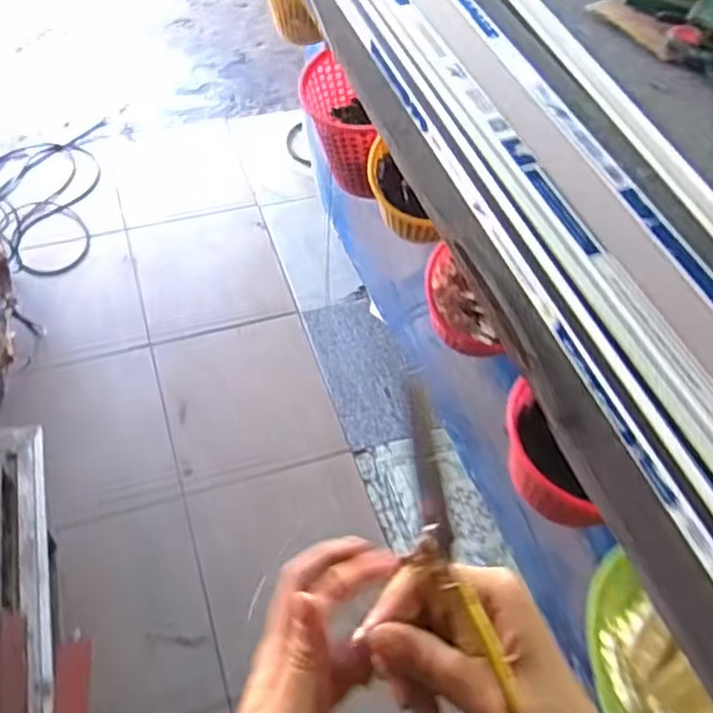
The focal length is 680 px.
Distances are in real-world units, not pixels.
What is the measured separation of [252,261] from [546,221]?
1.490 meters

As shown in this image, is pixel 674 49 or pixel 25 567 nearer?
pixel 674 49

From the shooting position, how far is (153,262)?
6.696 ft

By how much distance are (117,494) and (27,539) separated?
0.622 metres

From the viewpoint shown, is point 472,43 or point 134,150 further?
point 134,150

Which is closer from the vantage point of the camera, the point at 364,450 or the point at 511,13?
the point at 511,13

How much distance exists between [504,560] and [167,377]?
0.947 m

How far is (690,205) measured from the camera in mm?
757

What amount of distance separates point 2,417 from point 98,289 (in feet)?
1.578

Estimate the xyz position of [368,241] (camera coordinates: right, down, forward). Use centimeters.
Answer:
(2.0, -30.9, 176.3)

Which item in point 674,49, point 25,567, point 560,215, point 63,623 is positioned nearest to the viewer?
point 560,215

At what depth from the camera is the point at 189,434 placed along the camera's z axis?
1761 mm

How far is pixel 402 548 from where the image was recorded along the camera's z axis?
66.81 inches

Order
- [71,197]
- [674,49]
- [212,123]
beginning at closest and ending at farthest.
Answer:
[674,49]
[71,197]
[212,123]

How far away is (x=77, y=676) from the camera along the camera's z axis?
0.956m

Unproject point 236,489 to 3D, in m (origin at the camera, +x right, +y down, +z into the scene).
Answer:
(-0.311, 0.317, 1.710)

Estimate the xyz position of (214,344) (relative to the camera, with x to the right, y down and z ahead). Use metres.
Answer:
(-0.416, -0.042, 1.910)

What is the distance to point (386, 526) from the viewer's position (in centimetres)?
171.5

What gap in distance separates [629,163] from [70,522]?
1382mm

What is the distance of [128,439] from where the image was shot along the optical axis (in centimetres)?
171.9

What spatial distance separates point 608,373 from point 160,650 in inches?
49.91

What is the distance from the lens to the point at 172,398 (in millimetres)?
1804

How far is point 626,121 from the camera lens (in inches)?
32.52
